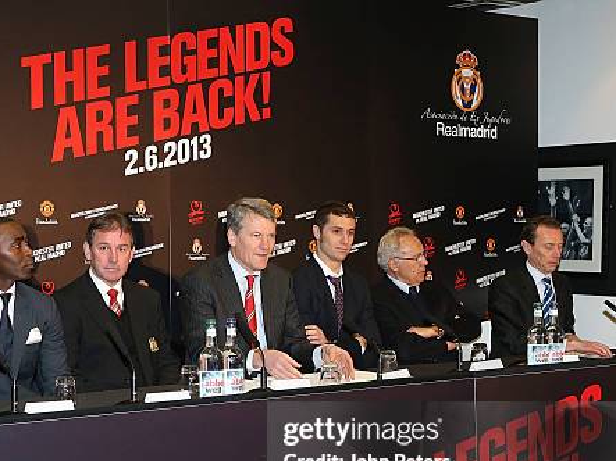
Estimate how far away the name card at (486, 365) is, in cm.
418.8
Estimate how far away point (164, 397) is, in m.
3.480
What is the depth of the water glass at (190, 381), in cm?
368.4
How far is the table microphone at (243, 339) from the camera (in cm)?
405.1
